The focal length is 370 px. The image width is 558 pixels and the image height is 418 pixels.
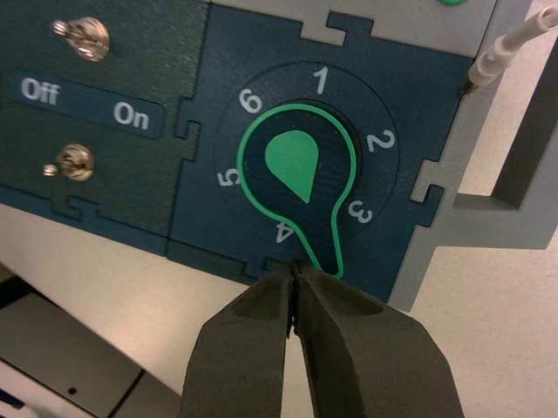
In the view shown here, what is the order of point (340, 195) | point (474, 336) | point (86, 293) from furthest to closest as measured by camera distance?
point (86, 293), point (474, 336), point (340, 195)

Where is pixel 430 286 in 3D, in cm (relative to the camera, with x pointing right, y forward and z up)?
(9.6, 23.7, -4.9)

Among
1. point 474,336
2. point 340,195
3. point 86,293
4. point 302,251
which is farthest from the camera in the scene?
point 86,293

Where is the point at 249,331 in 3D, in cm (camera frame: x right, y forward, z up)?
(-0.6, 8.1, -2.7)

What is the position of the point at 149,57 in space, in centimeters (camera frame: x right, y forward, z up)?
(-5.3, 14.9, 6.2)

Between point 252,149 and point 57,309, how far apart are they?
496mm

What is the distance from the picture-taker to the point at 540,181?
0.13m

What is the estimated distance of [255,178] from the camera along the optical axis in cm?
13.1

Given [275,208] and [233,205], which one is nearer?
[275,208]

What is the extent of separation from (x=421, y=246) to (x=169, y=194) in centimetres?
10.6

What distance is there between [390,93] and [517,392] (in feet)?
0.73

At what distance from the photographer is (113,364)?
1.489ft

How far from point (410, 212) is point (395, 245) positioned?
14 millimetres

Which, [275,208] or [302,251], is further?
[302,251]

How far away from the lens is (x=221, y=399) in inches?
2.72

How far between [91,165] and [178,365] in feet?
0.62

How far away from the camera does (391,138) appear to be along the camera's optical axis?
14.0 centimetres

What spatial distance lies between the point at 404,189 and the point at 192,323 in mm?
198

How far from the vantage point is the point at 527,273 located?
0.23 metres

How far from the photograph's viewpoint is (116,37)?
150mm

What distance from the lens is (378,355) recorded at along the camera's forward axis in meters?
0.07

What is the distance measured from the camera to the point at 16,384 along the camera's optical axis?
1.370 ft

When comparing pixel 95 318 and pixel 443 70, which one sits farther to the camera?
pixel 95 318
